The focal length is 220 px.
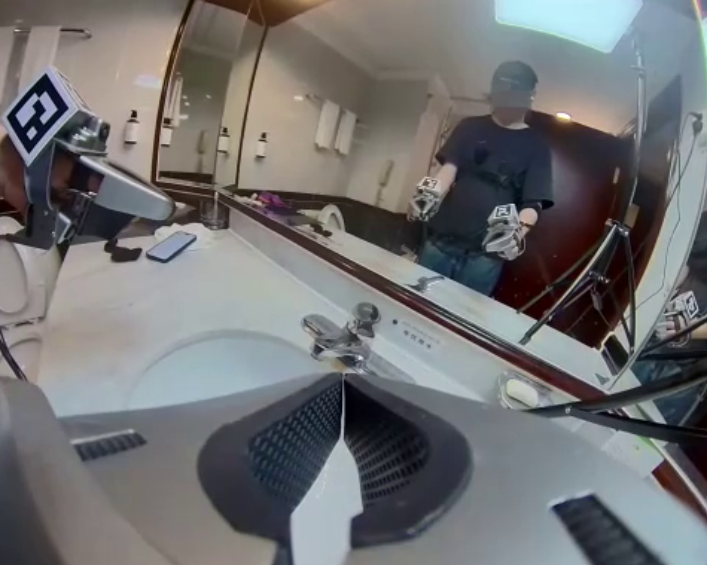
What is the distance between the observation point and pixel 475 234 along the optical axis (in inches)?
35.65

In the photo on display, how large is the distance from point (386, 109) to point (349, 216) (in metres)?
1.051

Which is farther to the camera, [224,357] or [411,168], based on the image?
[411,168]

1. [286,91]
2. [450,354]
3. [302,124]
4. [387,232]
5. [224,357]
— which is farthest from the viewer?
[387,232]

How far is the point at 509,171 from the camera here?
754 mm

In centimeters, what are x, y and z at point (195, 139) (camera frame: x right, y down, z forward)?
(-94.3, -83.6, 100.0)

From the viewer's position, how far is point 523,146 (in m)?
0.697

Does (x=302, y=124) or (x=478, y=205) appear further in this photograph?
(x=302, y=124)

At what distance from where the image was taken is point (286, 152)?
4.632 ft

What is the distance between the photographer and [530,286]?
4.000 ft

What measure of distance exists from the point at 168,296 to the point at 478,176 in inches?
45.31

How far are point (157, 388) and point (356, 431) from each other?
0.335 meters

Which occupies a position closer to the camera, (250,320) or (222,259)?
(250,320)

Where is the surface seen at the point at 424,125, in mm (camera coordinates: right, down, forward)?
(608, -1299, 1562)

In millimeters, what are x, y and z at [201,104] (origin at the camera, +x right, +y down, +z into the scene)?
(-883, -1010, 904)

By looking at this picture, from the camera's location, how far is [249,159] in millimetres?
1252

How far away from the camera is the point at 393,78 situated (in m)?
1.479

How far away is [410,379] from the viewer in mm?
400

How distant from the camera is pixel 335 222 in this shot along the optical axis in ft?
5.972

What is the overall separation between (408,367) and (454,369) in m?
0.090

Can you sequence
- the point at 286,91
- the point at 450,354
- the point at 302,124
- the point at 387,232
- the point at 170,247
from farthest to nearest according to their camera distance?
the point at 387,232, the point at 302,124, the point at 286,91, the point at 170,247, the point at 450,354

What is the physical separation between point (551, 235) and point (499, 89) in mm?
900

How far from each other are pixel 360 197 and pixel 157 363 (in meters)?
2.011
